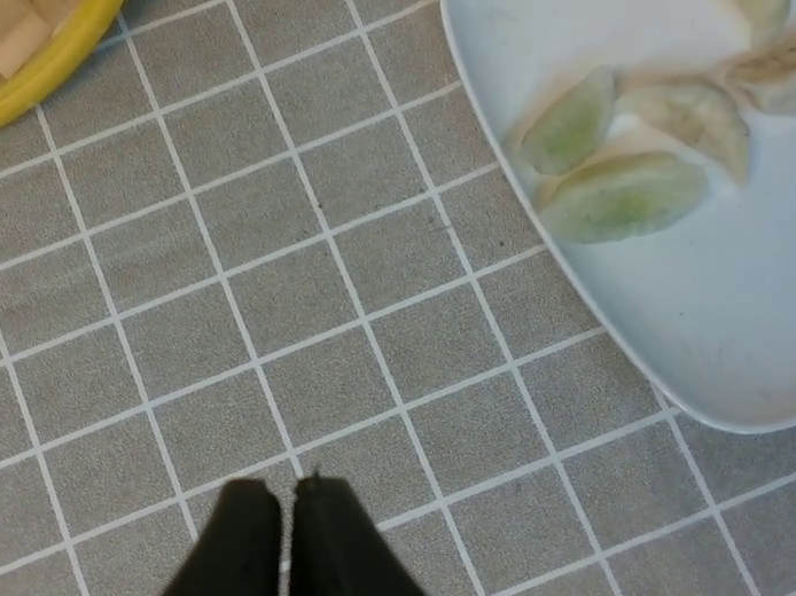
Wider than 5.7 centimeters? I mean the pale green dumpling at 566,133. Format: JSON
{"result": false}

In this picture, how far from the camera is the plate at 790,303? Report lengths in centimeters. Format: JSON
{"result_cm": 40.3}

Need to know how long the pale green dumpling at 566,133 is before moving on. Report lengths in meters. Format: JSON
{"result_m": 0.045}

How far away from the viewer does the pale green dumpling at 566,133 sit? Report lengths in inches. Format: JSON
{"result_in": 16.1}

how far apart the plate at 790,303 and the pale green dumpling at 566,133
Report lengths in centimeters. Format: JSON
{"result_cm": 10.8}

